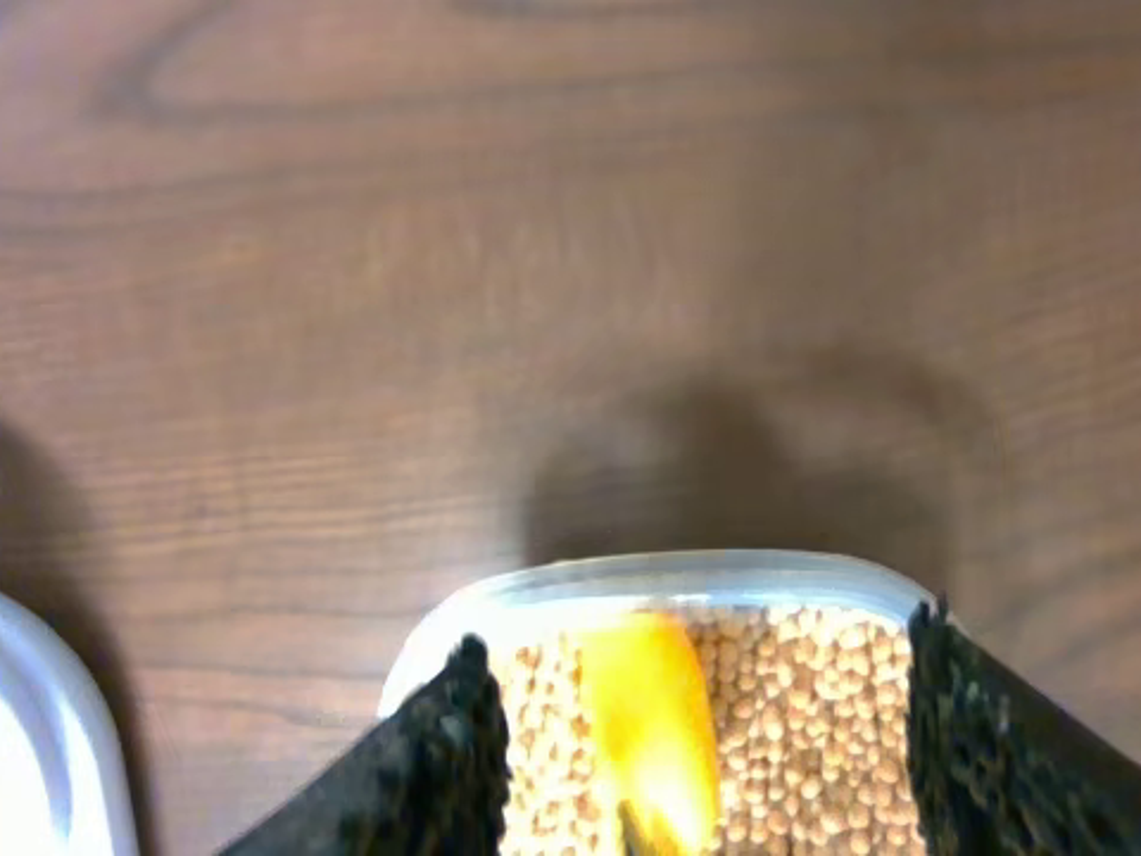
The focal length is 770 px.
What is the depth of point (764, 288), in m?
0.25
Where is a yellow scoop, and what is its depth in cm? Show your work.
Pixel: (643, 674)
Opposite edges: (595, 746), (712, 725)
Size in the image = √((712 − 595)² + (746 − 725)²) = 119 px
True size ≈ 3.3 cm
Distance from the camera = focal length × true size ÷ size in the image = 770 × 3.3 ÷ 119 = 21.4 cm
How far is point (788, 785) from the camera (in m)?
0.23
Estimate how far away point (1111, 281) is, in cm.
23.9
